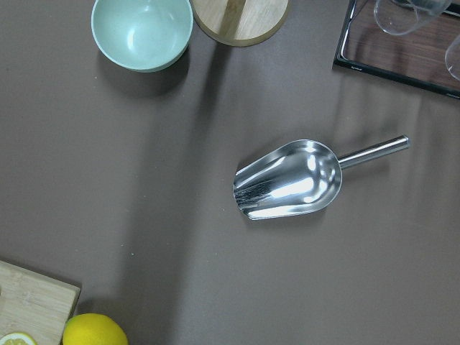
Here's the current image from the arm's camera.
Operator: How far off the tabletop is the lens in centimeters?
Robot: 47.8
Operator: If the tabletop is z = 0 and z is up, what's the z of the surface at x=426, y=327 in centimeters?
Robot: 0.0
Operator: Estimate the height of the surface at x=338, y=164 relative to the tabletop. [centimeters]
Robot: 5.1
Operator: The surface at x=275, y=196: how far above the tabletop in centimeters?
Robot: 1.7
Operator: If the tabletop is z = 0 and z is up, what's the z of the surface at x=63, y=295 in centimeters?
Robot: 1.5
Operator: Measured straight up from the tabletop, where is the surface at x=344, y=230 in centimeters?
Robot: 0.0
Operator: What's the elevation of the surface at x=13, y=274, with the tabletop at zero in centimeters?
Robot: 1.5
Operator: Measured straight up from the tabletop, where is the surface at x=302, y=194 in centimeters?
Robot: 2.2
